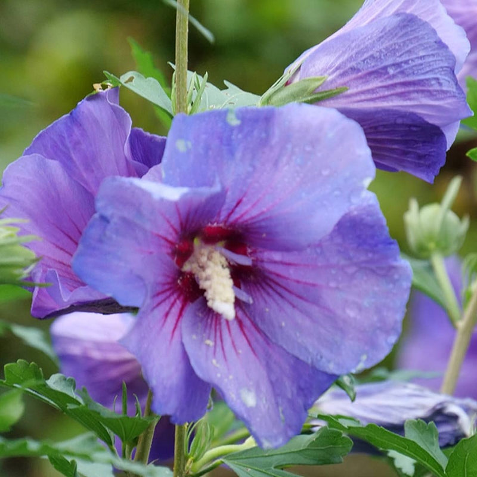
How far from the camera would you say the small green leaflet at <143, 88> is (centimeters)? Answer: It's about 35.7 centimeters away.
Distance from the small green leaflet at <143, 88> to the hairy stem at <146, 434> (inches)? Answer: Looks like 3.7 inches.
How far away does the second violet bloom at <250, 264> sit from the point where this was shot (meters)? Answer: Somewhere near 0.348 meters.
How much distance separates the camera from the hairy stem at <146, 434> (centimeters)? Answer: Somewhere near 36.2 centimeters.
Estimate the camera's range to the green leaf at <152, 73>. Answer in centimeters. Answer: Depth: 43.1 centimeters.
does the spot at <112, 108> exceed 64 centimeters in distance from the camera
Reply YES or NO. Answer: NO
